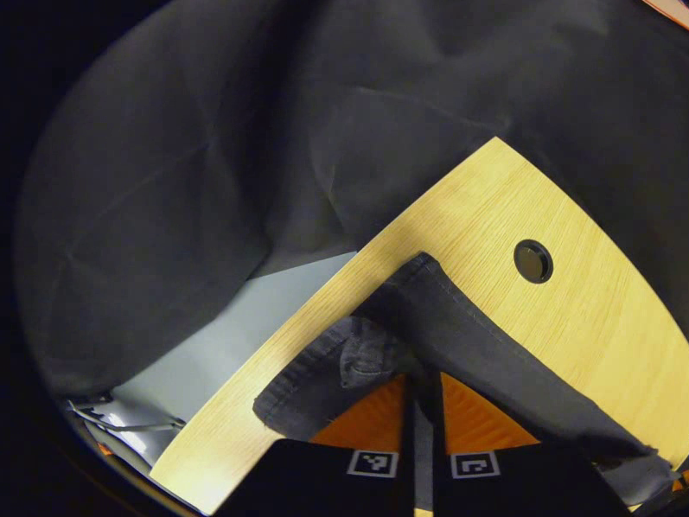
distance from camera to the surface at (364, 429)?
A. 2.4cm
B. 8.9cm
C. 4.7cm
B
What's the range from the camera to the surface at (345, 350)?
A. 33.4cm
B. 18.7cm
B
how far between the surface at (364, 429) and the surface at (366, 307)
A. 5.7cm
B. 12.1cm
B
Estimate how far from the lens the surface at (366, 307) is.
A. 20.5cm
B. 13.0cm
A
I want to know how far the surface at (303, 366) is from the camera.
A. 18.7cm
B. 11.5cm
A
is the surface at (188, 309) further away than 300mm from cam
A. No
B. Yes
B
